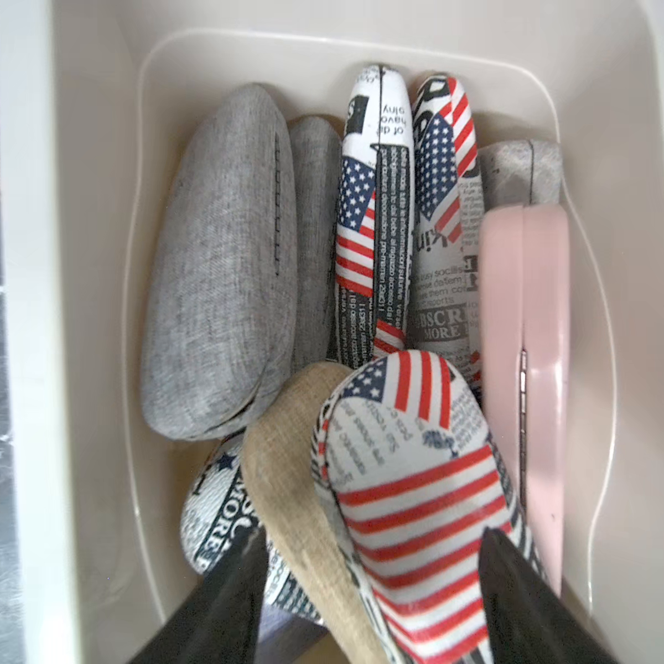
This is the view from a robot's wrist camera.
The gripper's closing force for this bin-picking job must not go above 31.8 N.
> The grey case at pixel (224, 259), relative to the gripper: left side or right side?
Left, that's it.
> To reach the pink case at pixel (539, 356), how far do I go left or right, up or down, forward or back (inches)?
2.2 inches to the right, 0.9 inches up and 1.9 inches forward to get there.
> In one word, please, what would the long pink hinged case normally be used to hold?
Glasses
> I want to know the distance between the gripper fingertips and the tan case at pixel (291, 459). Use inches.
About 1.6 inches from the tan case at pixel (291, 459).
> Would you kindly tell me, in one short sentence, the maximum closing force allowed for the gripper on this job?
The maximum closing force allowed is 31.8 N.
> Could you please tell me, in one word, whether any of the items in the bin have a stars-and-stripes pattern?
Yes
> Self-check: in my camera frame, up or down to aim at the grey case at pixel (224, 259)?
The gripper should go up.
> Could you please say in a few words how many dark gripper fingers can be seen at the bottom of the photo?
Two gripper fingers
